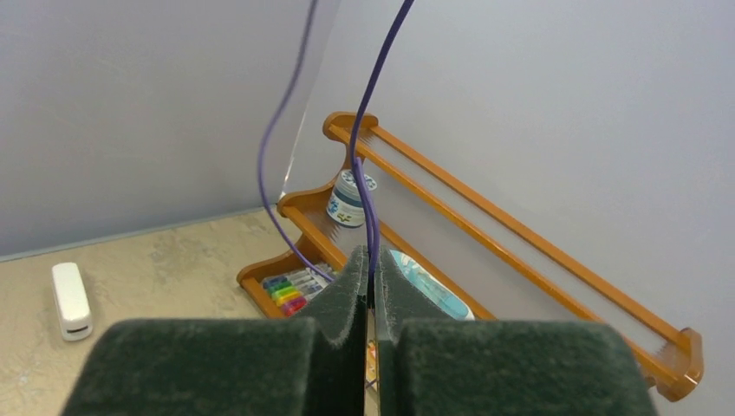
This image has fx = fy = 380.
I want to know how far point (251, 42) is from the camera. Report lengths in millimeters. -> 625mm
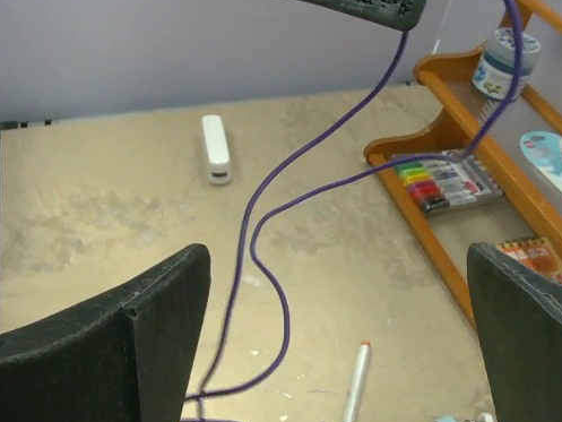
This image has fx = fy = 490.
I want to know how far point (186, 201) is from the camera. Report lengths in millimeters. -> 640mm
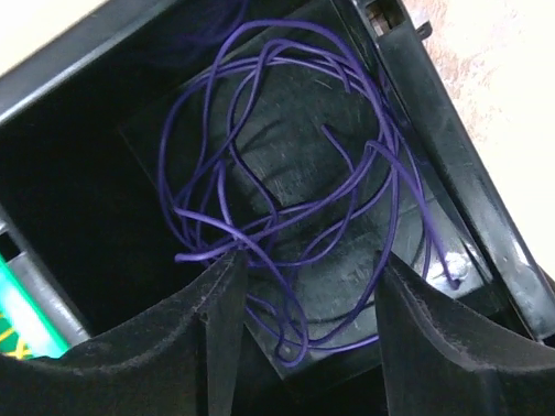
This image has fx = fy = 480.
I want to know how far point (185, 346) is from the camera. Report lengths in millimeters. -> 82mm
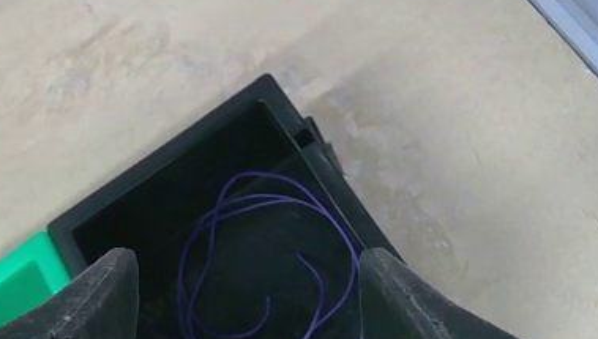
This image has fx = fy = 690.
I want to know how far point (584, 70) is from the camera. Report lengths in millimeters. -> 353mm
